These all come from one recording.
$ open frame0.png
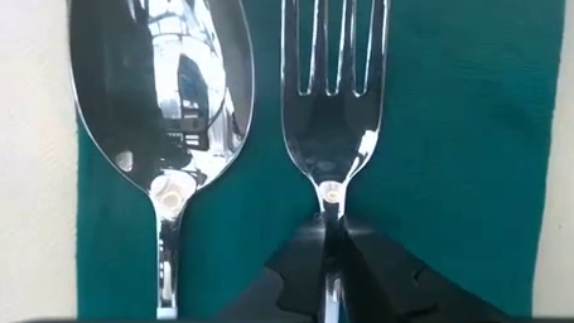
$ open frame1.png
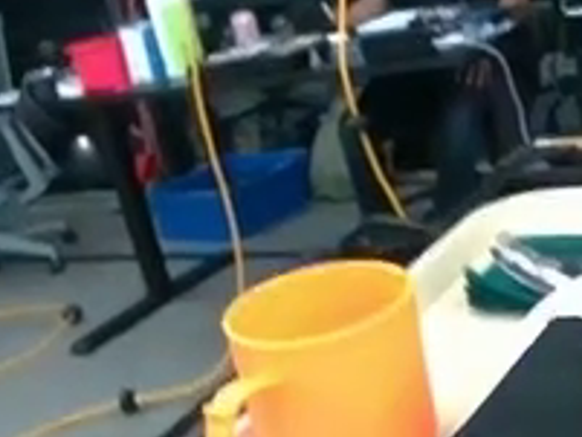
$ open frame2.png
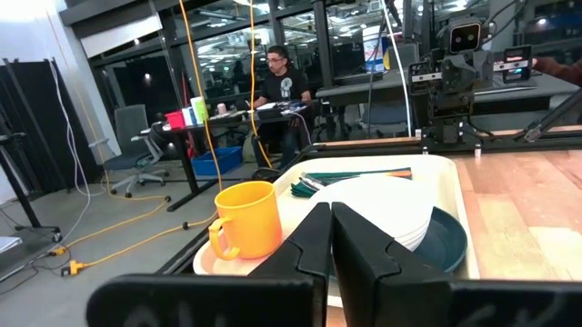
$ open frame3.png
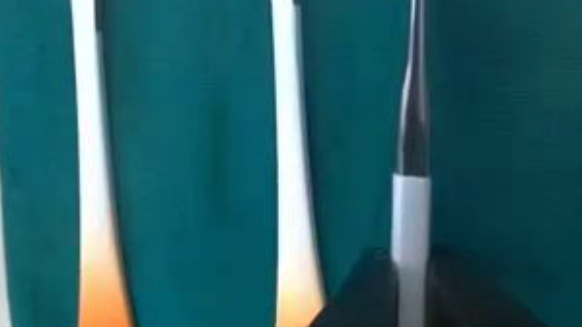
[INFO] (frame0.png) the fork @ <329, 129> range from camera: 10 centimetres.
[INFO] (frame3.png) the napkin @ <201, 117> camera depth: 12 centimetres.
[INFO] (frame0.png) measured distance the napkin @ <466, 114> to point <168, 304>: 9 centimetres.
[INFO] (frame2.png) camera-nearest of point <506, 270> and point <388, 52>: Point <506, 270>.
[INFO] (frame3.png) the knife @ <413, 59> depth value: 10 centimetres.
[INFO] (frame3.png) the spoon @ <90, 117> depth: 13 centimetres.
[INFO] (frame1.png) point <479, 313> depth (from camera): 58 centimetres.
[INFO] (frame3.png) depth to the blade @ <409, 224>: 10 centimetres.
